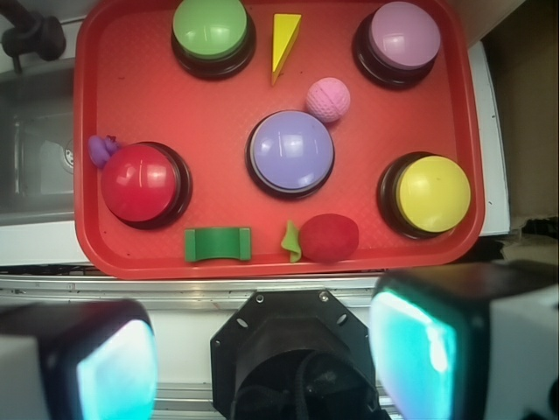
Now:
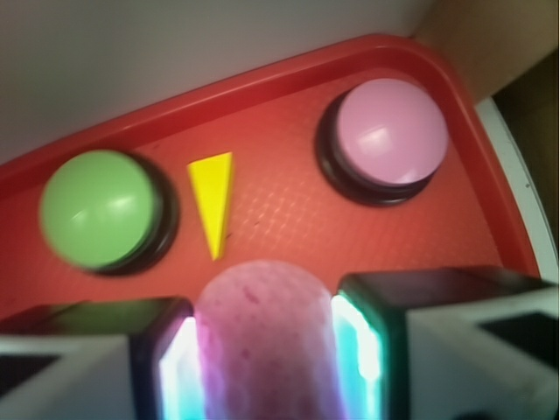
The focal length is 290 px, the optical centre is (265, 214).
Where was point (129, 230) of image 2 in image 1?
[225, 42]
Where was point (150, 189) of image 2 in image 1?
[244, 25]
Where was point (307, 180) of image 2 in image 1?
[341, 58]
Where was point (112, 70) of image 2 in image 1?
out of view
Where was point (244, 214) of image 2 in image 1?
[294, 65]
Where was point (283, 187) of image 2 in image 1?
[325, 57]
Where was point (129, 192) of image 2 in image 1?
[232, 20]
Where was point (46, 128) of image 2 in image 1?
out of view
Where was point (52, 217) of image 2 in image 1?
[180, 21]
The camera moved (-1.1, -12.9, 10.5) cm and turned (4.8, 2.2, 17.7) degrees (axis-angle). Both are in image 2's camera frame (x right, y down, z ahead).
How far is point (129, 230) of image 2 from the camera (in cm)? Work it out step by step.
Same point in image 1: (225, 42)
Lens distortion: small
Corrected for the turn = (225, 42) rotated by (-4.8, -2.2, -17.7) degrees = (170, 93)
Shift in y = 93 − 230 = -137 px
Pixels from centre = 93 − 214 = -121 px
Depth = (focal length × move down − pixels from centre × move ahead) / shift = (290 × (-12.9) − (-121) × 10.5) / (-137) = (-3741 − (-1270.5)) / (-137) = -2470.5 / (-137) = 18.0 cm
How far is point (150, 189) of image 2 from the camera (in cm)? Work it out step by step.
Same point in image 1: (244, 25)
Lens distortion: too large to triangulate
Estimated depth ≈ 18.0 cm
